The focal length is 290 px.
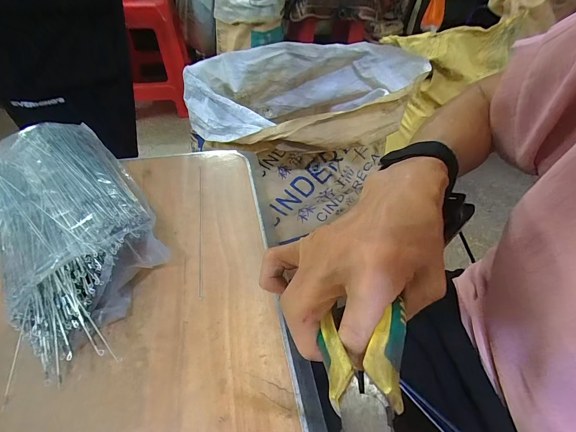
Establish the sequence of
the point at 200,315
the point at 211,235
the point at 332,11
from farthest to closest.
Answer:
the point at 332,11 → the point at 211,235 → the point at 200,315

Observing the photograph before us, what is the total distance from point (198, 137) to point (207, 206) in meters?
0.200

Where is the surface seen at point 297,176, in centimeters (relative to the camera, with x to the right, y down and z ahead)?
(1.6, -7.3, 52.8)

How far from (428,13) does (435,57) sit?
1418 millimetres

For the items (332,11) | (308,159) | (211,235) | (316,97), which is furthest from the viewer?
(332,11)

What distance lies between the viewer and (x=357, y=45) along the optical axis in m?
0.572

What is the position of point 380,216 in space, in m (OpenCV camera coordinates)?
(0.059, 0.000, 0.190)

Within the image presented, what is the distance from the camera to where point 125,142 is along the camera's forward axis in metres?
0.699

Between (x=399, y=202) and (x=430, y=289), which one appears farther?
(x=399, y=202)

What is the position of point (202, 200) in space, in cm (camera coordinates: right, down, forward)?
(-9.5, -1.7, 31.1)

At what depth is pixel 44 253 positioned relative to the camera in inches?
8.41

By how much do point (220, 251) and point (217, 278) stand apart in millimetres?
28

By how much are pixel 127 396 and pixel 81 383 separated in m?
0.034

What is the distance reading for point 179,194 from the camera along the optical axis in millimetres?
314

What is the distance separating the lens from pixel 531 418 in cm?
22.2

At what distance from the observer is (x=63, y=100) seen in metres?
0.543

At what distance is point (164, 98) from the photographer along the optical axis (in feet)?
4.421

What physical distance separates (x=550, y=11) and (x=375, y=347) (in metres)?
1.549

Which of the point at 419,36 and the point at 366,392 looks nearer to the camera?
the point at 366,392

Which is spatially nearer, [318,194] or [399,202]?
[399,202]

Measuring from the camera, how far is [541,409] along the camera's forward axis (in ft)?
0.717

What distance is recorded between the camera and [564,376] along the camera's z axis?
21.2 cm

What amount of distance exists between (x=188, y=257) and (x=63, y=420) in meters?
0.138
